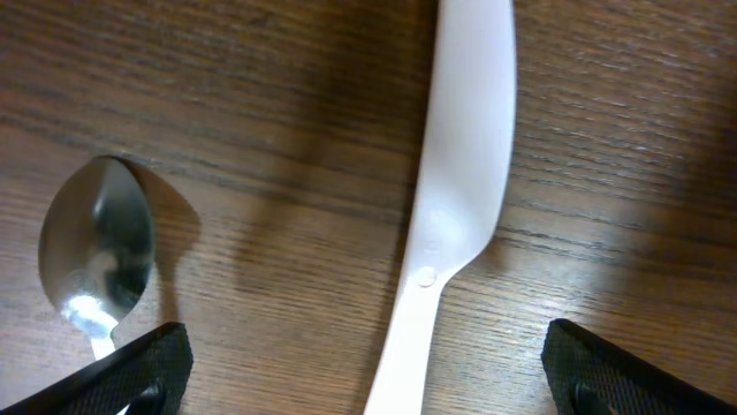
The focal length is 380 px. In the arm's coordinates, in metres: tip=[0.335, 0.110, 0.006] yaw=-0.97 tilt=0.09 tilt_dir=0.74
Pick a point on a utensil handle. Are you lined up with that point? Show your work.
Utensil handle: at (397, 390)
Spot straight below the gripper: (367, 301)
Gap right in the image ≈ 0.010 m
Gap up in the image ≈ -0.033 m
Image right, in the arm's axes = (cos(yaw), sin(yaw)) = (cos(-0.97), sin(-0.97)) = (0.565, -0.825)
Image up, in the arm's axes = (-sin(yaw), cos(yaw)) = (0.825, 0.565)
Move = gap right × image right + gap up × image up = 0.010 × (0.565, -0.825) + (-0.033) × (0.825, 0.565) = (-0.022, -0.027) m
Goal = tip + move = (0.335, 0.110) + (-0.022, -0.027) = (0.313, 0.083) m
Distance to move = √((-0.022)² + (-0.027)²) = 0.035 m
Lined up (within 0.02 m)? 0.035 ≥ 0.02, so no
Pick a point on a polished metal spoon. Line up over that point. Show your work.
Polished metal spoon: at (96, 246)
Spot straight below the gripper: (367, 301)
Gap right in the image ≈ -0.067 m
Gap up in the image ≈ 0.023 m
Image right, in the arm's axes = (cos(yaw), sin(yaw)) = (cos(-0.97), sin(-0.97)) = (0.565, -0.825)
Image up, in the arm's axes = (-sin(yaw), cos(yaw)) = (0.825, 0.565)
Move = gap right × image right + gap up × image up = -0.067 × (0.565, -0.825) + 0.023 × (0.825, 0.565) = (-0.019, 0.068) m
Goal = tip + move = (0.335, 0.110) + (-0.019, 0.068) = (0.316, 0.178) m
Distance to move = √((-0.019)² + 0.068²) = 0.071 m
Already lined up (within 0.02 m)? 0.071 ≥ 0.02, so no
